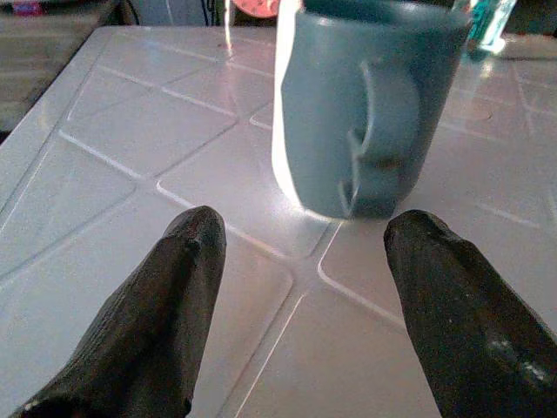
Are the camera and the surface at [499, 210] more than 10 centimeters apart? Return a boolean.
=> true
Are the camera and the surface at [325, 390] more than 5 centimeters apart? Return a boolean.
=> true
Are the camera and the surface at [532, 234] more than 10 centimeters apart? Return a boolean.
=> true
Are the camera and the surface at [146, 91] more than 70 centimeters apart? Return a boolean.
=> false
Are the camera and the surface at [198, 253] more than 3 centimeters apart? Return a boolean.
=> true
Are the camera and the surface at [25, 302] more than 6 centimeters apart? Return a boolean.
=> true
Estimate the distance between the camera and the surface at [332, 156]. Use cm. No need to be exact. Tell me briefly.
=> I'd estimate 14 centimeters.
